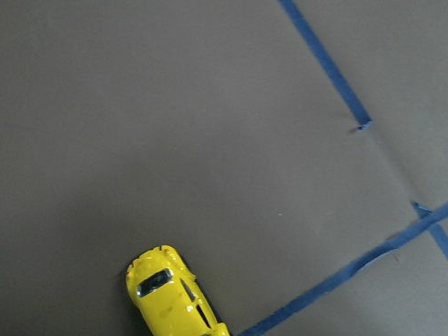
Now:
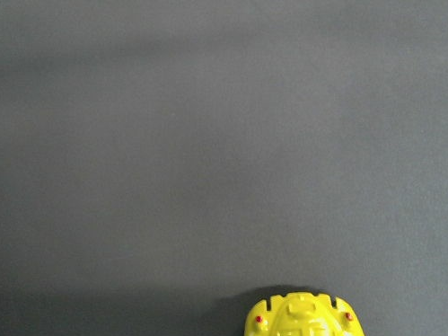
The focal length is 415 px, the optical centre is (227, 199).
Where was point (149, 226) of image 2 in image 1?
[90, 246]
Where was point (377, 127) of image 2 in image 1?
[182, 150]
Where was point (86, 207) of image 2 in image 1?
[54, 249]
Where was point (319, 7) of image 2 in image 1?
[129, 105]
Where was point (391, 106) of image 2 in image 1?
[184, 138]
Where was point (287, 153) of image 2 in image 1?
[144, 181]
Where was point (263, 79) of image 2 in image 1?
[117, 150]
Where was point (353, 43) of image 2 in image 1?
[153, 116]
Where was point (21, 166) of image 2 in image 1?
[13, 242]
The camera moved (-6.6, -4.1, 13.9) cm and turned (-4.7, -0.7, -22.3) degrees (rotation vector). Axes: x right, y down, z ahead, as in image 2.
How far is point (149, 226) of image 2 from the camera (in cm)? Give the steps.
Match in image 1: (90, 246)
Lens distortion: small
Without the rotation = (90, 246) rotated by (4.7, 0.7, 22.3) degrees = (95, 158)
Disparity in y = 158 - 226 = -68 px
Pixels from centre = 158 - 199 = -41 px
Depth = (focal length * move down - pixels from centre * move ahead) / disparity = (415 * (-4.1) - (-41) * 13.9) / (-68) = (-1701.5 - (-569.9)) / (-68) = -1131.6 / (-68) = 16.6 cm
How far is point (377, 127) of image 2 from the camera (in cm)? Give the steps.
Match in image 1: (182, 150)
Lens distortion: small
Without the rotation = (182, 150) rotated by (4.7, 0.7, 22.3) degrees = (215, 103)
Disparity in x = 215 - 377 = -162 px
Pixels from centre = 215 - 227 = -12 px
Depth = (focal length * move right - pixels from centre * move ahead) / disparity = (415 * (-6.6) - (-12) * 13.9) / (-162) = (-2739 - (-166.8)) / (-162) = -2572.2 / (-162) = 15.9 cm
